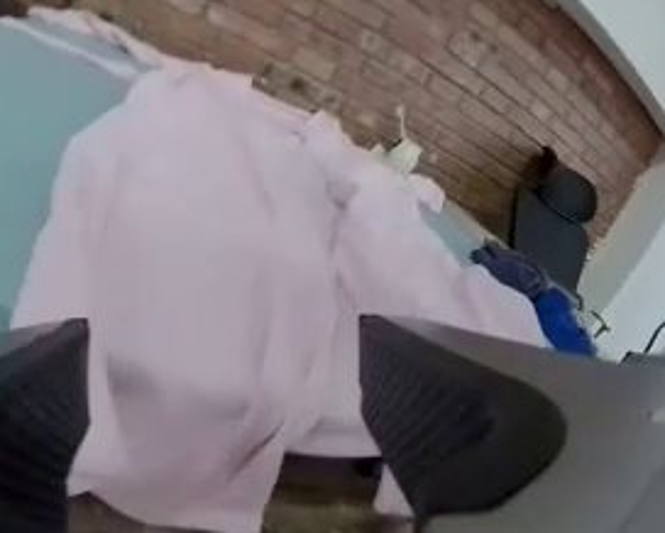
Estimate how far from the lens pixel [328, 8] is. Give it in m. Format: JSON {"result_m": 0.751}
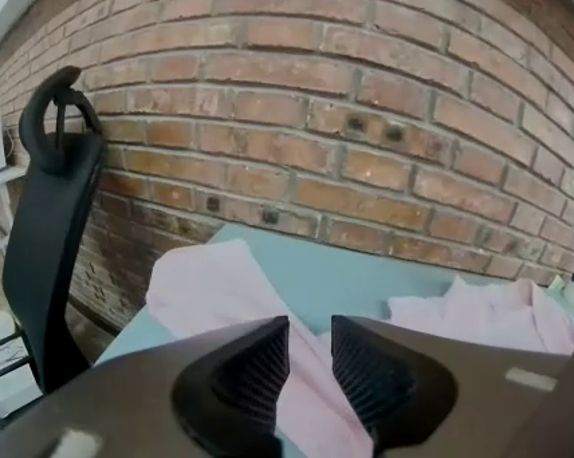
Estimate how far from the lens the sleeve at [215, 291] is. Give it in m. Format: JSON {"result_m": 0.227}
